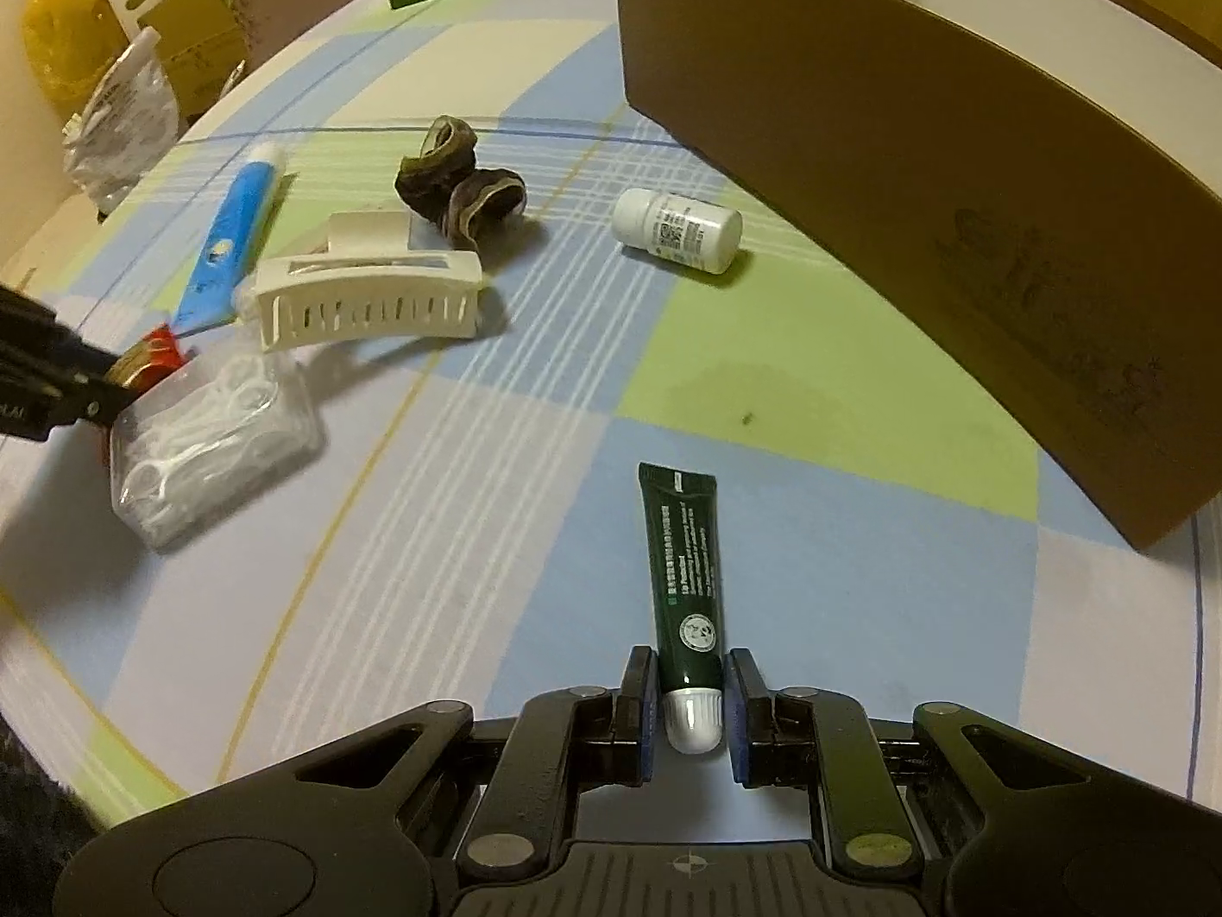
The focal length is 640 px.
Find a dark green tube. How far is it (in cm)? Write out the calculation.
Location: (683, 593)
Opposite edges: (653, 610), (722, 603)
Size in pixels = sqrt((722 - 653)**2 + (610 - 603)**2) = 69 px
Real size ~ 1.7 cm
Distance = focal length * real size / size in pixels = 640 * 1.7 / 69 = 15.8 cm
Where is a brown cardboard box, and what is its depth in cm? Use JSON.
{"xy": [992, 198], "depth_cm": 16.3}
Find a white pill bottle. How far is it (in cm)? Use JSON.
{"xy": [678, 228], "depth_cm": 22.6}
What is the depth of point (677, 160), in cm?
28.4
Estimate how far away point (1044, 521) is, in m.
0.189
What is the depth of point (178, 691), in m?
0.161
